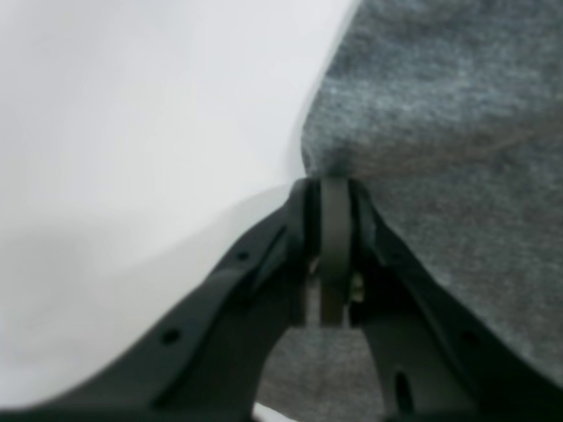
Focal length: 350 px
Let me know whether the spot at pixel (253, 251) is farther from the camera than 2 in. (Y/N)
Y
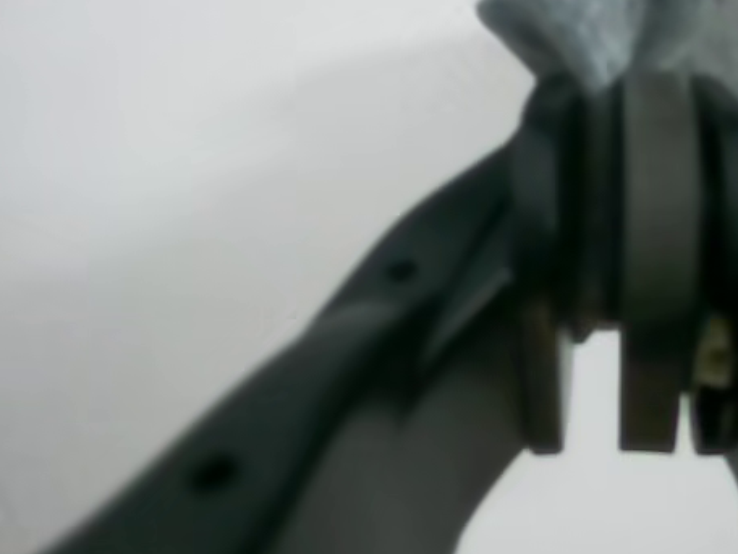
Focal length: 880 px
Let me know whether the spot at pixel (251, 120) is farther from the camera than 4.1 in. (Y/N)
Y
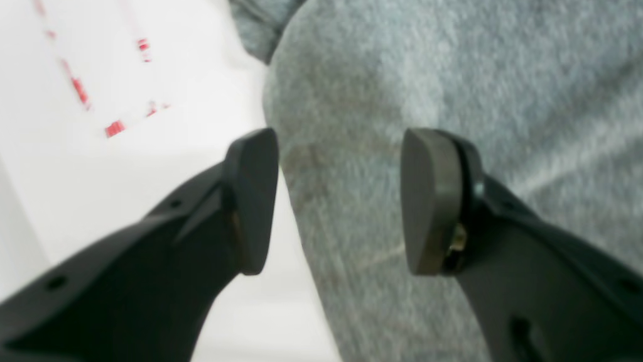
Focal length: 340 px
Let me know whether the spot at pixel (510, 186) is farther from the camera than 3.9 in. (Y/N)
Y
